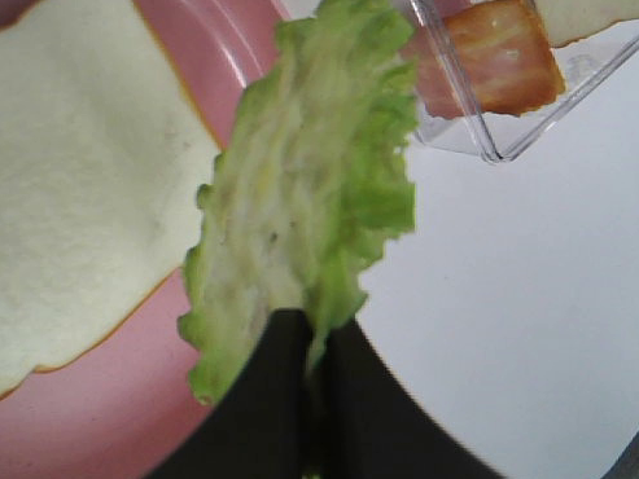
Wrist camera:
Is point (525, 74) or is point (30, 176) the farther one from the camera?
Point (525, 74)
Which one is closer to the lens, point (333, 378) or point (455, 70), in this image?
Point (333, 378)
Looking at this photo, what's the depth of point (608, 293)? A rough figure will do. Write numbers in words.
Three hundred ninety-nine millimetres
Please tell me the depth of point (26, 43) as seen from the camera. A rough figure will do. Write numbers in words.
One hundred ninety-one millimetres
